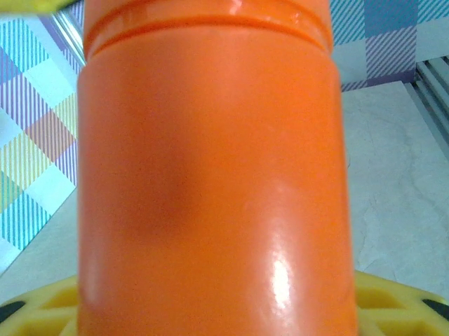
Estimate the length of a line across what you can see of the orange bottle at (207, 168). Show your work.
Real span ~ 5.4 cm
Opposite edges: (79, 168), (344, 168)
Span in pixels = 344 - 79 = 265 px
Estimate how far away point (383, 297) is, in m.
0.066
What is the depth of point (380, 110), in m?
0.478
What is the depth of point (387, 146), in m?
0.406
